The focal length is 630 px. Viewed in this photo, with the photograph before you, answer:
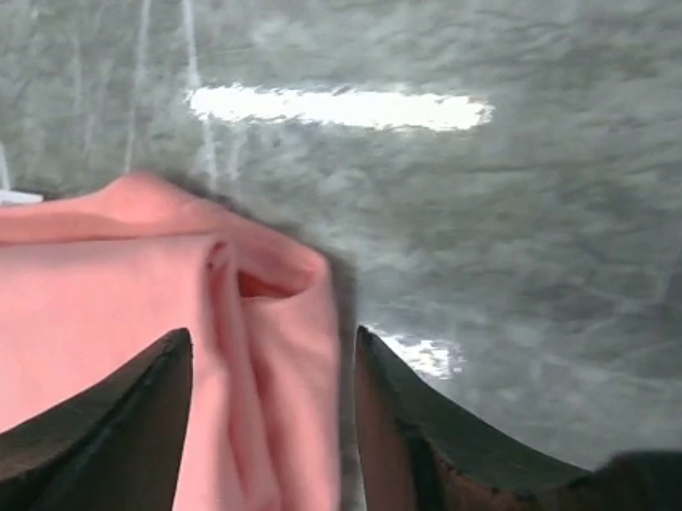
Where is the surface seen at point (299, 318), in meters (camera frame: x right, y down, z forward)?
(-0.012, 0.019, 0.187)

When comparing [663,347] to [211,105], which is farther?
[211,105]

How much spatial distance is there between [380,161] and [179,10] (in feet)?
0.26

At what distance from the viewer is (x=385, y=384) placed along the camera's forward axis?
107 mm

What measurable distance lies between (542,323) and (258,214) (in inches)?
3.55

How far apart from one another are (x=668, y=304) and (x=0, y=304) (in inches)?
7.89

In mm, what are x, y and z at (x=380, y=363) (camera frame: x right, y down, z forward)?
(7, 20, 118)

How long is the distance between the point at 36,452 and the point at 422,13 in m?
0.14

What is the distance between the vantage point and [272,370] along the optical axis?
0.19 meters

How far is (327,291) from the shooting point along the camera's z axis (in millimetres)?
190

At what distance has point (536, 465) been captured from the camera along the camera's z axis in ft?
0.24

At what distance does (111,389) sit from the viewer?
102 mm

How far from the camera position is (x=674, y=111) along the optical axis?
0.500 ft

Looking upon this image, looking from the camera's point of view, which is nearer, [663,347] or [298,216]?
[663,347]

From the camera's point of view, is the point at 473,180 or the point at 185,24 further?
the point at 185,24

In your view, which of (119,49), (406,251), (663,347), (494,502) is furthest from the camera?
(119,49)

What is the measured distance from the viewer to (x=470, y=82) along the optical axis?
0.17 meters

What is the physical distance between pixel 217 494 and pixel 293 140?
107mm

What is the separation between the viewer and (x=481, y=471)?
0.07 metres

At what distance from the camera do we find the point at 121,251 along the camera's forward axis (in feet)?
0.60

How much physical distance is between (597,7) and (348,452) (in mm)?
145

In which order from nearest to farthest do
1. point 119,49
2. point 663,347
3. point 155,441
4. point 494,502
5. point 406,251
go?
point 494,502
point 155,441
point 663,347
point 406,251
point 119,49

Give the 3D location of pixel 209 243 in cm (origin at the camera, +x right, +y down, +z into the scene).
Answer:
(-3.6, -0.3, 17.4)
